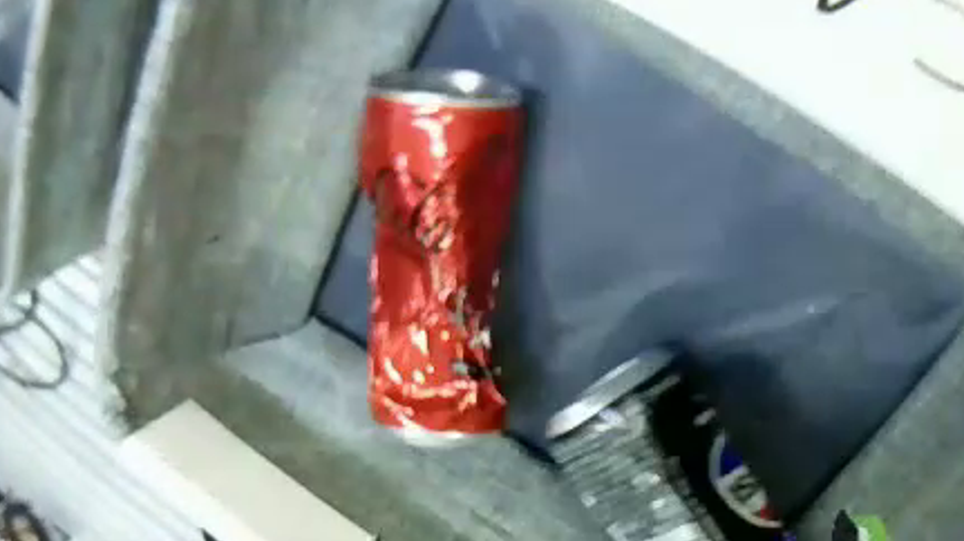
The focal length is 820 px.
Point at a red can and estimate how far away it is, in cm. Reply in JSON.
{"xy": [437, 260], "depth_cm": 25.3}
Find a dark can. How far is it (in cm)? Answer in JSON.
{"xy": [683, 506], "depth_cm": 27.9}
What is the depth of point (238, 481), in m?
0.281
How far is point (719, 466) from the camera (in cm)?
28.8
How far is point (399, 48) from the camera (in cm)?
26.6
